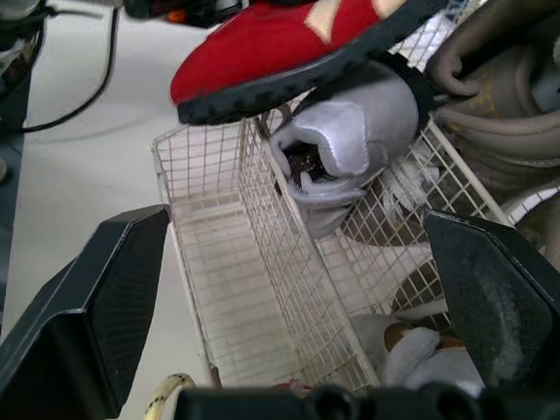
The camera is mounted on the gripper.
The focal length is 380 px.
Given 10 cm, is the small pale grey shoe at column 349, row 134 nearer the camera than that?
Nope.
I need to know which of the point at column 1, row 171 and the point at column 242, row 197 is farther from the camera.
The point at column 1, row 171.
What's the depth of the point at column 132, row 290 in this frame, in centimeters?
7.4 cm.
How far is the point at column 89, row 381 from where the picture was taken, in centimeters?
6.2 cm.
